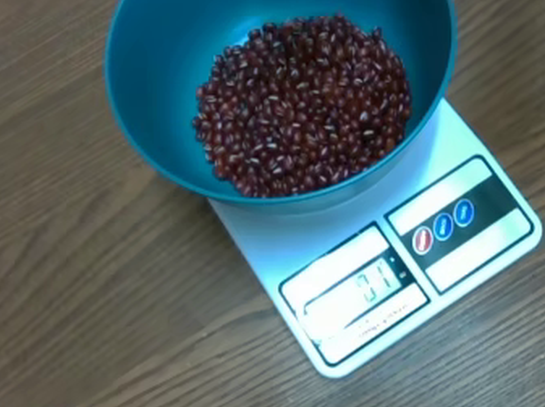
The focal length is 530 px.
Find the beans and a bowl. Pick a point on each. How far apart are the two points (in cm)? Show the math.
Beans: at (299, 102), depth ≈ 28.9 cm
Bowl: at (146, 126), depth ≈ 26.5 cm
Offset across the image ≈ 7.9 cm
Depth offset = 28.9 - 26.5 = 2.4 cm
Total distance = √(offset across the image² + depth offset²) = √(7.9² + 2.4²) = 8.3 cm
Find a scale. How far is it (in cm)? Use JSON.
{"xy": [269, 241], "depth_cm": 30.5}
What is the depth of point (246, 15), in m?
0.316
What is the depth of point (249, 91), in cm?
30.1
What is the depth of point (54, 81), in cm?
38.0
